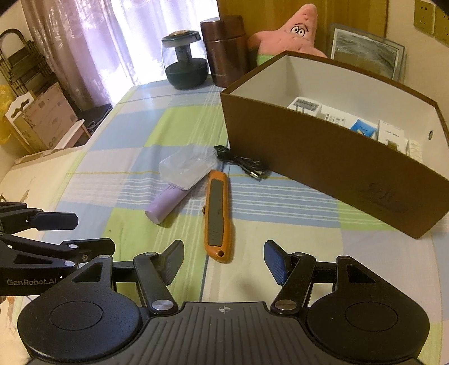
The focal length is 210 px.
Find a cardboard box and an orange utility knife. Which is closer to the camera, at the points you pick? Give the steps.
Cardboard box: at (354, 169), depth ~ 21.1 cm
Orange utility knife: at (217, 225), depth ~ 25.6 cm
Compare the depths: 21.1 < 25.6
Closer: cardboard box
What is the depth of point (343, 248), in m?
0.23
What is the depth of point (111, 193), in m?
0.34
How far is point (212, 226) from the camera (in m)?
0.26
